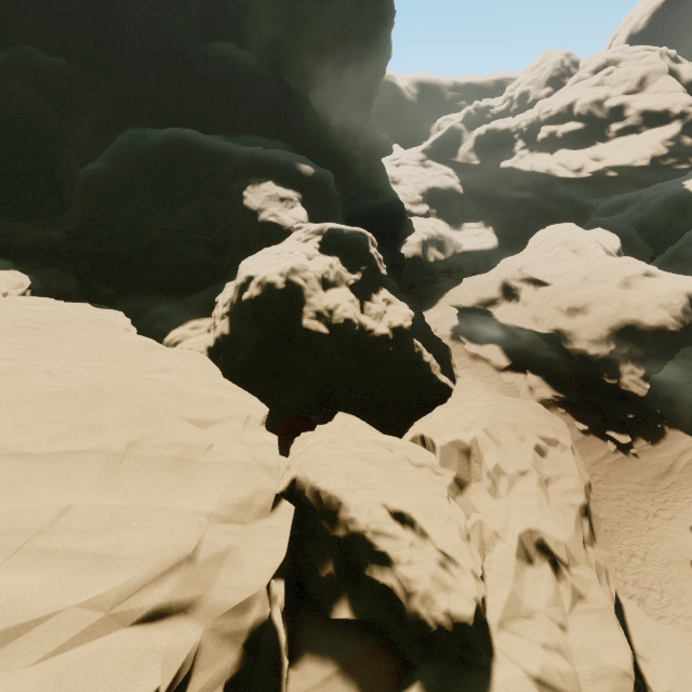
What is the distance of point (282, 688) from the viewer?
22.8ft

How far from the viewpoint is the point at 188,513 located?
6.56 metres

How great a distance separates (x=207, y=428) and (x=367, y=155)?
34226 millimetres

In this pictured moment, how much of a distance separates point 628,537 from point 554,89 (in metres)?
57.8

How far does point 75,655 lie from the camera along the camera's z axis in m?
4.70

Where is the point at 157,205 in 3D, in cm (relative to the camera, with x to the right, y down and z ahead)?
(-1119, -830, 2052)

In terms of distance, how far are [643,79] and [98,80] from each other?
172 ft

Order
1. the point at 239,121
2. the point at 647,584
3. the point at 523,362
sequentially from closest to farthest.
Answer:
the point at 647,584 < the point at 523,362 < the point at 239,121

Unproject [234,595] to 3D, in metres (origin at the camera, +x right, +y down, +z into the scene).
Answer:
(-1.96, 4.38, 6.07)

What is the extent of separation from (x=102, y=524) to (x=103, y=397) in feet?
9.80

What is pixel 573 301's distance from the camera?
76.0 ft

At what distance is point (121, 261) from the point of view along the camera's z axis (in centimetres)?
1911

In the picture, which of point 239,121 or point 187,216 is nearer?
point 187,216

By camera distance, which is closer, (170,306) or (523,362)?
(170,306)

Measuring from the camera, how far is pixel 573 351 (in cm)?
2131

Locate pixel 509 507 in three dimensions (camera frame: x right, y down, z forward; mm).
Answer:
(5234, 5165, 11055)

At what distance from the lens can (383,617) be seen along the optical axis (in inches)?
314

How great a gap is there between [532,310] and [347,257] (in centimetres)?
1508

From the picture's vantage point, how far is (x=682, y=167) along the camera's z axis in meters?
30.9

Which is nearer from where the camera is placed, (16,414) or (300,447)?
(16,414)

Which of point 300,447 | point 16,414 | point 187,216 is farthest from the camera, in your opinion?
point 187,216

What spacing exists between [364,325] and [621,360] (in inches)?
669

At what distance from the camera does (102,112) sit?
79.7 ft
